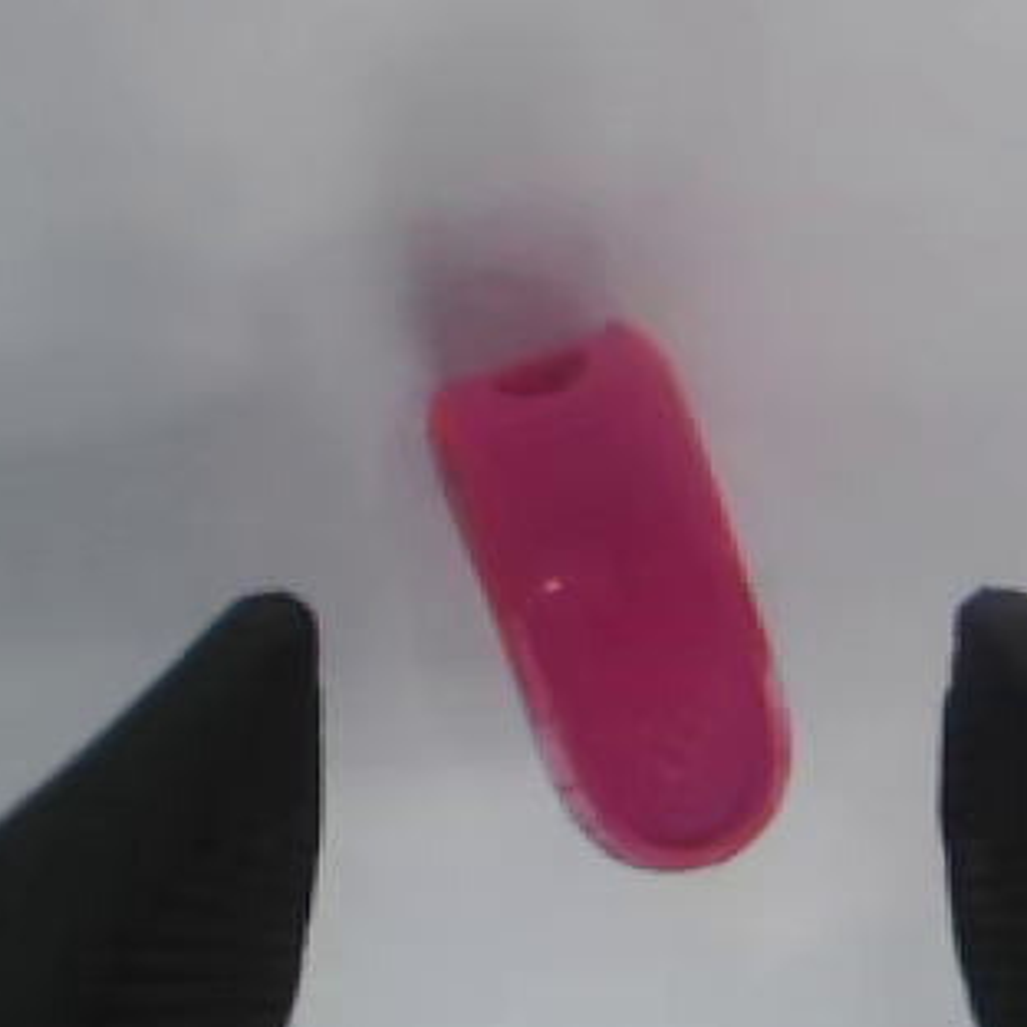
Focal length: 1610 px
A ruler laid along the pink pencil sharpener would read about 4.2 cm.
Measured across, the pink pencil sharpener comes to 1.9 cm.
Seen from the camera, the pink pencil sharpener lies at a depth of 11.6 cm.
